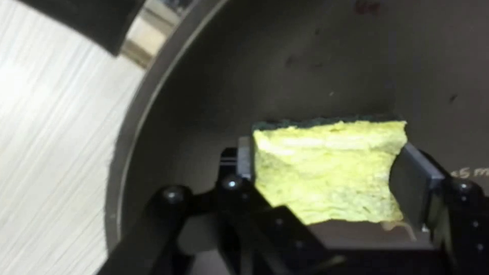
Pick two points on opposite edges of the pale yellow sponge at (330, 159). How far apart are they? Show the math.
True size ≈ 4.1 cm
Edges: (329, 124), (332, 219)
Size in pixels = √((332 − 329)² + (219 − 124)²) = 95 px
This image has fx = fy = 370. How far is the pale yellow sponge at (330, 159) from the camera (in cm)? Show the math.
Depth = focal length × true size / size in pixels = 370 × 4.1 / 95 = 16.0 cm
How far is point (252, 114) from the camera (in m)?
0.176
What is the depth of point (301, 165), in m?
0.155
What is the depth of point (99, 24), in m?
0.169
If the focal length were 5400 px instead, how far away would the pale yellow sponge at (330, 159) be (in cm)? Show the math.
Depth = focal length × true size / size in pixels = 5400 × 4.1 / 95 = 233.1 cm
